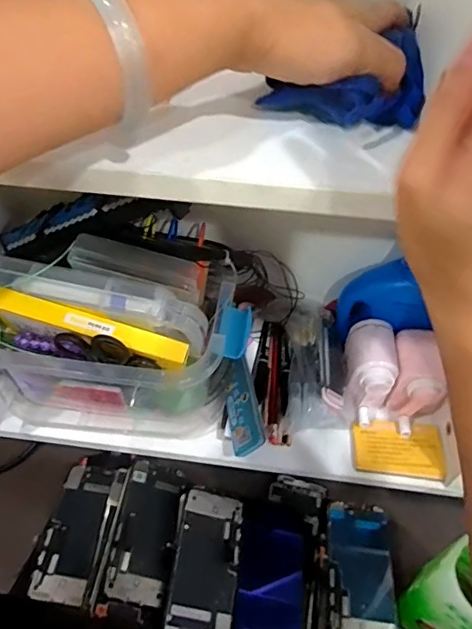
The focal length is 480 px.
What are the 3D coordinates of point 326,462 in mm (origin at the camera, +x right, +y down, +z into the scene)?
(96, 158, 519)

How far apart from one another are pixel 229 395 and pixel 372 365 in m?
0.153

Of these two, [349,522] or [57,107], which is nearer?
[57,107]

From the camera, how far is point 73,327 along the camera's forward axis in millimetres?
408

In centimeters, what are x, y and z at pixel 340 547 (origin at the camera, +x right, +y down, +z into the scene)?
(12.1, 27.0, 56.7)

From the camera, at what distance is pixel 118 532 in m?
0.527

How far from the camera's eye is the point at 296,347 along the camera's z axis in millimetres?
551

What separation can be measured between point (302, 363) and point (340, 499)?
0.200 m

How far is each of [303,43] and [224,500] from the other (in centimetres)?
48.4

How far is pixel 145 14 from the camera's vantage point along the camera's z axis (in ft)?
0.637

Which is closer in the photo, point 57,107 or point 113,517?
point 57,107

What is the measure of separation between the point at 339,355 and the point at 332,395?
0.053 m

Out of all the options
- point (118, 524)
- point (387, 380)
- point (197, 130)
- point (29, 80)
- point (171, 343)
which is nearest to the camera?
point (29, 80)

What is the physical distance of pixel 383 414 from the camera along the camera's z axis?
1.769 feet

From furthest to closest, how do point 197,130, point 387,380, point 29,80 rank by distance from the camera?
point 387,380 → point 197,130 → point 29,80

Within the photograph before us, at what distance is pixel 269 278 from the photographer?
545 mm

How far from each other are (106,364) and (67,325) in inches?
2.04

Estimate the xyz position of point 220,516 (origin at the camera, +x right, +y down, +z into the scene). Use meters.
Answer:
(-0.018, 0.229, 0.550)

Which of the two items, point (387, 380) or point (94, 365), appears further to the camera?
point (387, 380)

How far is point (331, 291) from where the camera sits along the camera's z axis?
58.5 cm

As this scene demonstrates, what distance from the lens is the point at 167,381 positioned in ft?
1.442

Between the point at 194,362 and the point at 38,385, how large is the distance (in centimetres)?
17.3

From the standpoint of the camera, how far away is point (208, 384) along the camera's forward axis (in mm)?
534
